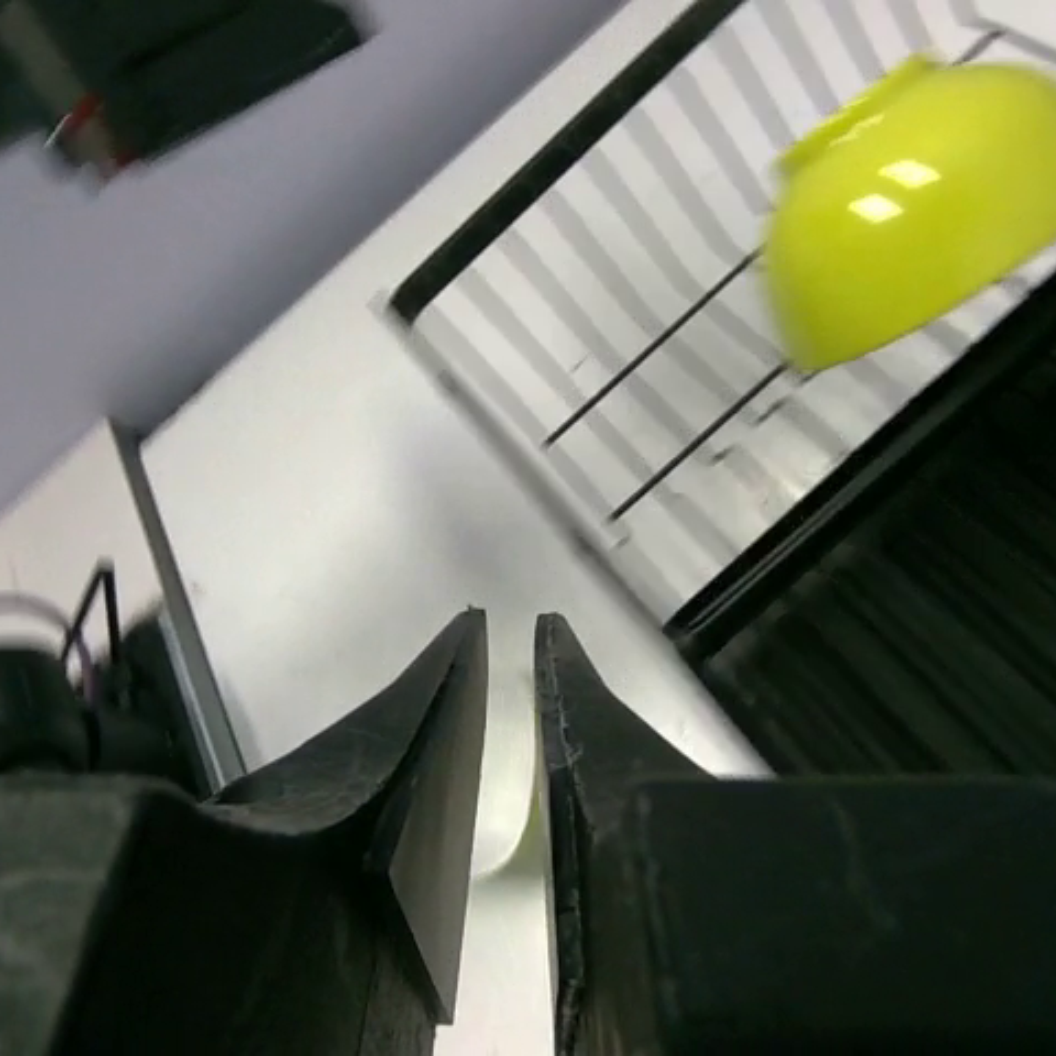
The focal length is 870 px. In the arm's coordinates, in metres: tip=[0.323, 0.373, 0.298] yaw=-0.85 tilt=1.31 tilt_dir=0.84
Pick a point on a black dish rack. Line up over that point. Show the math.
Black dish rack: pixel (973, 581)
Where the gripper would land: (803, 792)
Offset right in the picture ≈ 0.084 m
Offset up in the picture ≈ 0.078 m
Picture right, in the arm's axes = (cos(yaw), sin(yaw)) = (cos(-0.85), sin(-0.85)) = (0.660, -0.751)
Picture up, in the arm's axes = (-sin(yaw), cos(yaw)) = (0.751, 0.660)
Move = offset right × picture right + offset up × picture up = 0.084 × (0.660, -0.751) + 0.078 × (0.751, 0.660) = (0.114, -0.012) m
Target = tip + move = (0.323, 0.373) + (0.114, -0.012) = (0.437, 0.361) m
Length of the move = √(0.114² + (-0.012)²) = 0.115 m
Already lined up (within 0.02 m)? 0.115 ≥ 0.02, so no
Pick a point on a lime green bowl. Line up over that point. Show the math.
Lime green bowl: pixel (953, 170)
Where the gripper would land: (803, 792)
Offset right in the picture ≈ 0.091 m
Offset up in the picture ≈ 0.133 m
Picture right, in the arm's axes = (cos(yaw), sin(yaw)) = (cos(-0.85), sin(-0.85)) = (0.660, -0.751)
Picture up, in the arm's axes = (-sin(yaw), cos(yaw)) = (0.751, 0.660)
Move = offset right × picture right + offset up × picture up = 0.091 × (0.660, -0.751) + 0.133 × (0.751, 0.660) = (0.160, 0.019) m
Target = tip + move = (0.323, 0.373) + (0.160, 0.019) = (0.483, 0.392) m
Length of the move = √(0.160² + 0.019²) = 0.161 m
Already lined up (within 0.02 m)? 0.161 ≥ 0.02, so no
